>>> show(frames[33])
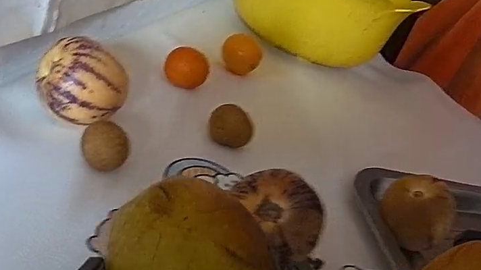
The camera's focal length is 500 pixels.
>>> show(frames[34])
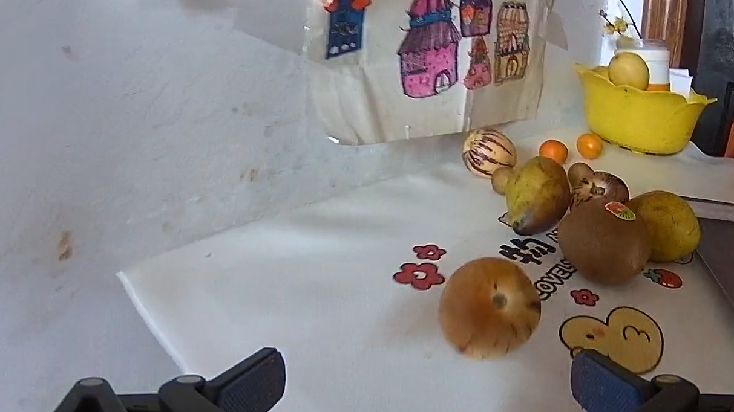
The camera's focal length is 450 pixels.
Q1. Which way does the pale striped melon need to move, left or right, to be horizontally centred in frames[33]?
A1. right

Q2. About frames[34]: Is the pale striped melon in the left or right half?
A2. right

